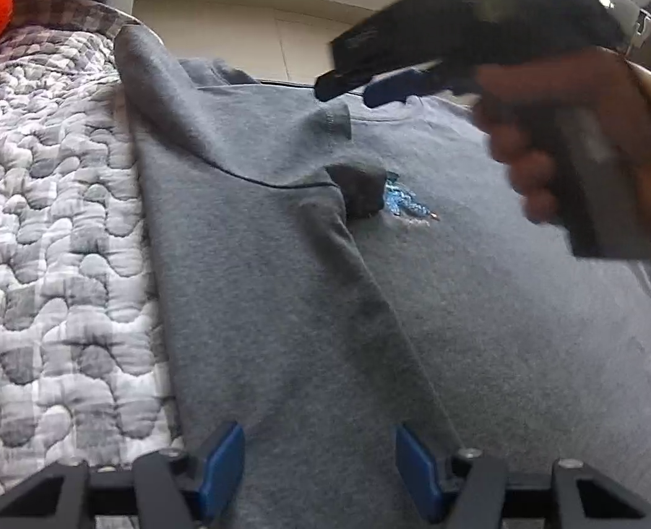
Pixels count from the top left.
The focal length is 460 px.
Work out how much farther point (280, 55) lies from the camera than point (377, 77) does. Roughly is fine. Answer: approx. 48 inches
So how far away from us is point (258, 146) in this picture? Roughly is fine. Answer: approx. 11 inches
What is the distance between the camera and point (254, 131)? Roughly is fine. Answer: approx. 12 inches
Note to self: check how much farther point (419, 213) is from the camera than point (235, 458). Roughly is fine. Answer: approx. 6 inches
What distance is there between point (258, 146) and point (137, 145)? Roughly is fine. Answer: approx. 3 inches
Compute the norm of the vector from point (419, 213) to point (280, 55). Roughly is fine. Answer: approx. 54 inches
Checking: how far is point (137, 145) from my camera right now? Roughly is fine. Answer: approx. 10 inches
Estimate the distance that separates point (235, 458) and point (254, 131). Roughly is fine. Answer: approx. 9 inches
